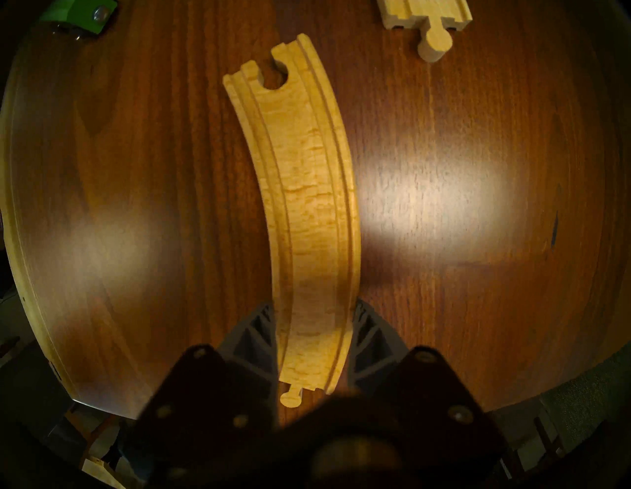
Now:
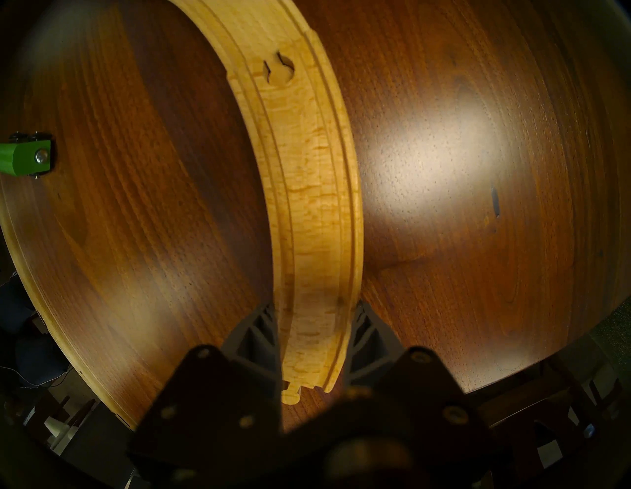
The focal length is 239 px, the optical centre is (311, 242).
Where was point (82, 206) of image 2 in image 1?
[116, 87]
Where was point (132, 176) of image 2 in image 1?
[206, 70]
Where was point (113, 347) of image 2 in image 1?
[76, 278]
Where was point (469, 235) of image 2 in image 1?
[528, 255]
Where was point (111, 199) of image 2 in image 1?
[163, 88]
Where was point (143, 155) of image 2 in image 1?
[234, 52]
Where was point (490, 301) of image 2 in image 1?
[520, 326]
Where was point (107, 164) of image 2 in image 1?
[178, 47]
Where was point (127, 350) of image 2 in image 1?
[94, 286]
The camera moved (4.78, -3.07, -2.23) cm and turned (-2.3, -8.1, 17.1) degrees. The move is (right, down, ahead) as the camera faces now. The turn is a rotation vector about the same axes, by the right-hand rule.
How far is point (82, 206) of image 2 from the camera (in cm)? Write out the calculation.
Match in image 1: (116, 87)
Lens distortion: too large to triangulate
Depth by eye ≈ 13.9 cm
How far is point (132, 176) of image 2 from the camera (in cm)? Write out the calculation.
Match in image 1: (206, 70)
Lens distortion: too large to triangulate
Depth by eye ≈ 12.8 cm
